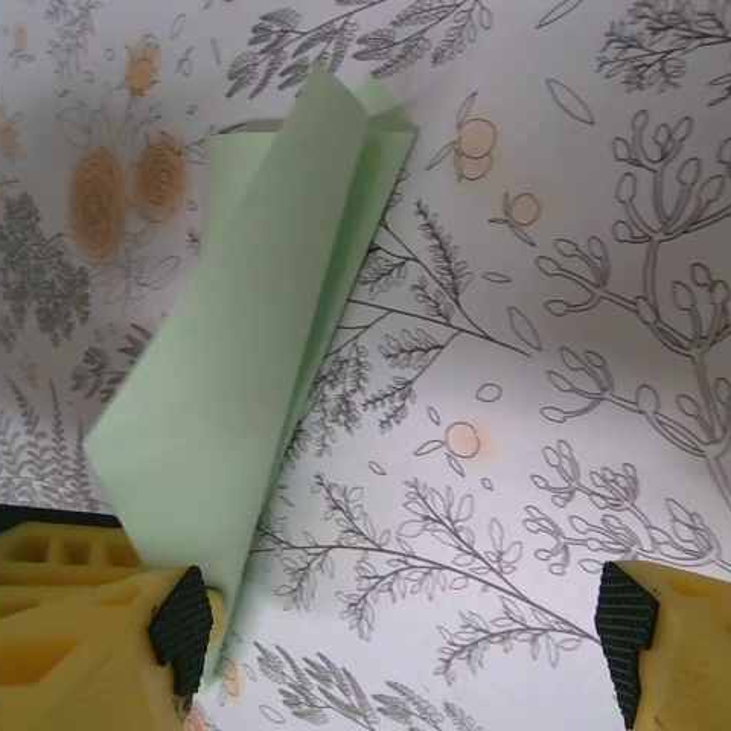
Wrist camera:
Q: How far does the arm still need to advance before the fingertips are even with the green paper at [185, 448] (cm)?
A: 5.0 cm
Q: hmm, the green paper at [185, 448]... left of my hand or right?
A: Left
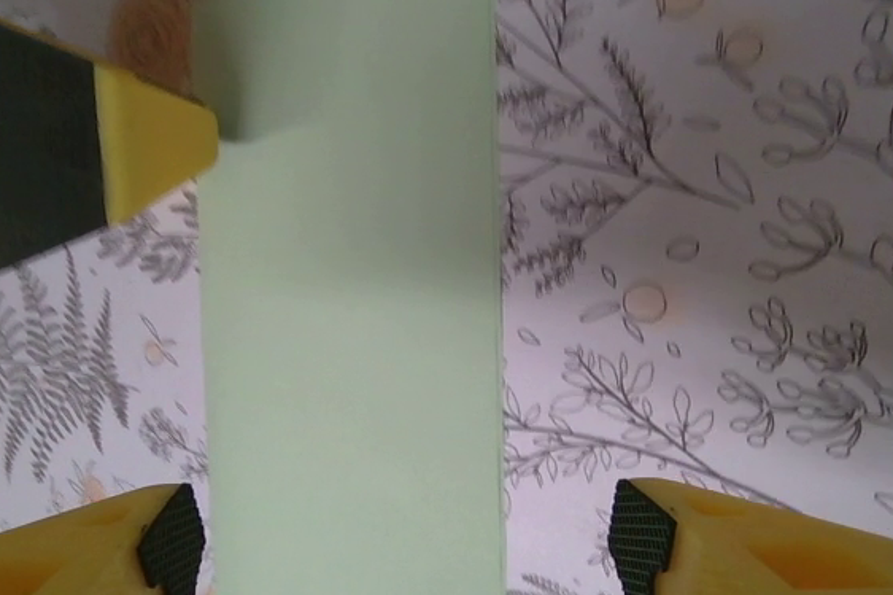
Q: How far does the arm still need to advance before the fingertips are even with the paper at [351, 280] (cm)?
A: 8.6 cm
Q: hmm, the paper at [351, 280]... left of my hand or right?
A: Left
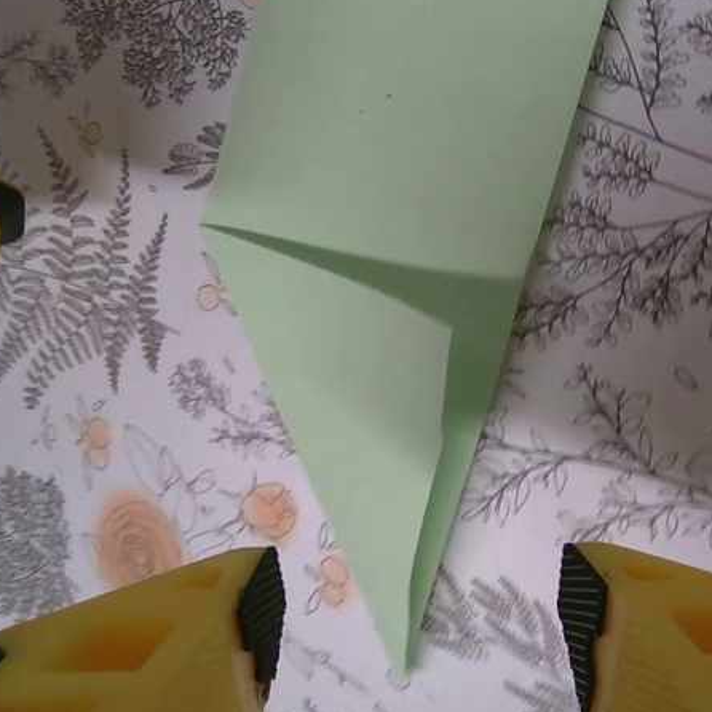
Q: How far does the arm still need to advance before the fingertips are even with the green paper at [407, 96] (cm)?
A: 9.8 cm
